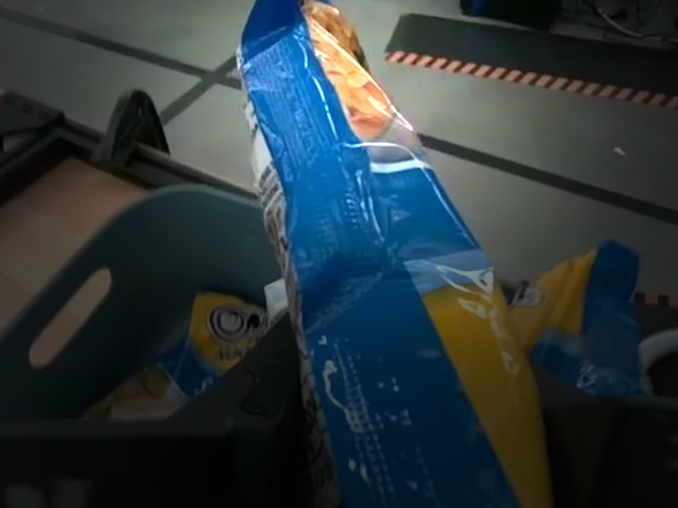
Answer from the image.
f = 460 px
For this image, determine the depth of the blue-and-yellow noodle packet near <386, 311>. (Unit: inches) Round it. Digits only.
3
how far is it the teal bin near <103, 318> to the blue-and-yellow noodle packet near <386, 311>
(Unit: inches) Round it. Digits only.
8
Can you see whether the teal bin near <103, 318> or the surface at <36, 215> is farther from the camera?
surface at <36, 215>
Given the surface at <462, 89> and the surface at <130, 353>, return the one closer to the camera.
surface at <130, 353>
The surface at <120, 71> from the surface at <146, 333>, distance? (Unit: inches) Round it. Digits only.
81
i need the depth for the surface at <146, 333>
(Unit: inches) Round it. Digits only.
9
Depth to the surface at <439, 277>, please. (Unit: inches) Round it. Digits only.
3
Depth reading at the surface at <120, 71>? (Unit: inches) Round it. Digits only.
76
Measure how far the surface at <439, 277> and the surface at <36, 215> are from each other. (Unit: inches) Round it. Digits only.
12
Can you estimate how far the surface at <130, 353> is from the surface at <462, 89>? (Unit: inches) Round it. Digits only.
75
